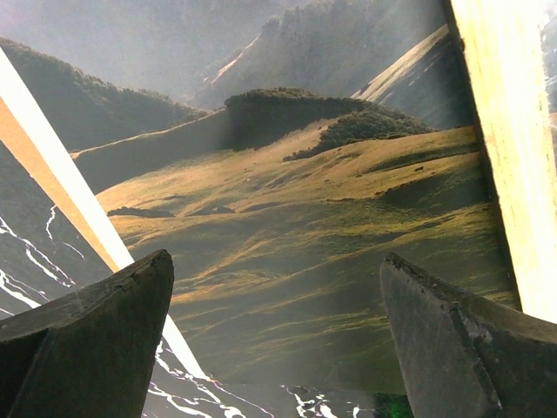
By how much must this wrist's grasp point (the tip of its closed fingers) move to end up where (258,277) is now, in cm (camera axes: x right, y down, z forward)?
(-0.9, 1.6, 4.7)

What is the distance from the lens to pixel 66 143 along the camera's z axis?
16.6 centimetres

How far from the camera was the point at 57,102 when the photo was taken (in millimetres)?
154

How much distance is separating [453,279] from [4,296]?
0.997 feet

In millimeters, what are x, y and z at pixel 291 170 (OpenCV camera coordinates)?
(5, -16, 152)

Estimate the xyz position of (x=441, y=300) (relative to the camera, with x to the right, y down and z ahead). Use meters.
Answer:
(0.041, 0.023, 0.093)

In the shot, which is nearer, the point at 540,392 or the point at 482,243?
the point at 540,392

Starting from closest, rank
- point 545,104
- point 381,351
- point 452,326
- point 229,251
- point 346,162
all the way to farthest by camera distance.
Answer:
point 452,326, point 545,104, point 346,162, point 229,251, point 381,351

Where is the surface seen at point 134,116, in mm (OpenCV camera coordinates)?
(-58, -37, 151)

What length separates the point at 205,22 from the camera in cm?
12.3

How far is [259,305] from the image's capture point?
0.691 feet

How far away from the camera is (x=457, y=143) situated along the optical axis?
0.131 metres

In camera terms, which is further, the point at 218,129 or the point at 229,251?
the point at 229,251

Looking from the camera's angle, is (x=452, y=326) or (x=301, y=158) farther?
(x=301, y=158)

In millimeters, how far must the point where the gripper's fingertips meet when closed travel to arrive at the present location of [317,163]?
40

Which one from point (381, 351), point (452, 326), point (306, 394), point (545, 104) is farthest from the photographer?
point (306, 394)

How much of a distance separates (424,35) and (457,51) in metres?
0.011

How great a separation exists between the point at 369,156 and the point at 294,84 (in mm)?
38

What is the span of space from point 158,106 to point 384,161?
89mm

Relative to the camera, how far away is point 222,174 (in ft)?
0.526

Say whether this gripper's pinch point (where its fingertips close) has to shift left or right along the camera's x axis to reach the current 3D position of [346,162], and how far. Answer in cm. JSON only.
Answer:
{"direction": "right", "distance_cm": 2.7}

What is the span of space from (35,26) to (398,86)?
0.131 metres

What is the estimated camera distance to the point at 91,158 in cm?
16.9

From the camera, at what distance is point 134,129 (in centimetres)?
15.5

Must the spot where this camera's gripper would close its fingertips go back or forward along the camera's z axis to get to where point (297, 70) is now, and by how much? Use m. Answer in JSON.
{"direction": "back", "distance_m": 0.022}

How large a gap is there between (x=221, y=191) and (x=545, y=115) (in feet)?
0.399

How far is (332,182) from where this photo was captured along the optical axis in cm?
15.1
